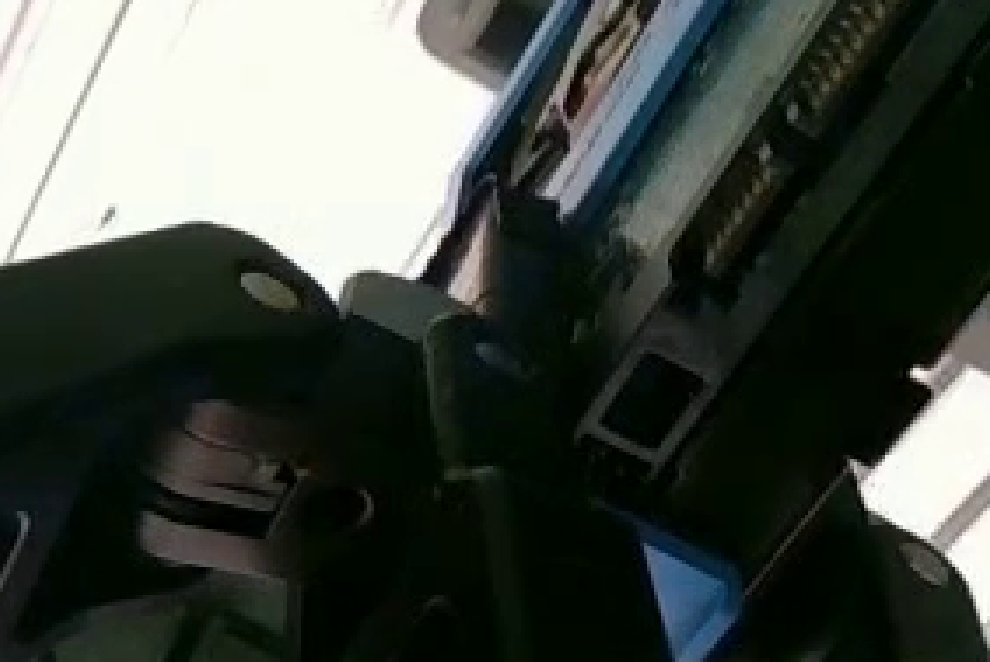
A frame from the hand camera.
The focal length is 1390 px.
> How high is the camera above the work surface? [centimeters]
38.0
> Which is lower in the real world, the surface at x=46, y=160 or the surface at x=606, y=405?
surface at x=46, y=160
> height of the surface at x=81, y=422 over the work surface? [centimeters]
30.3
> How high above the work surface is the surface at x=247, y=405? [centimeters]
28.9
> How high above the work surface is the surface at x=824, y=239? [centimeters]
27.8
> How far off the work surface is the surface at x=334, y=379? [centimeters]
28.3
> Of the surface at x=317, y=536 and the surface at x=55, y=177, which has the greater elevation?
surface at x=317, y=536
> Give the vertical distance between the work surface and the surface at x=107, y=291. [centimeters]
29.1
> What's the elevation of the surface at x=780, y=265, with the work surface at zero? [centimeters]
27.6
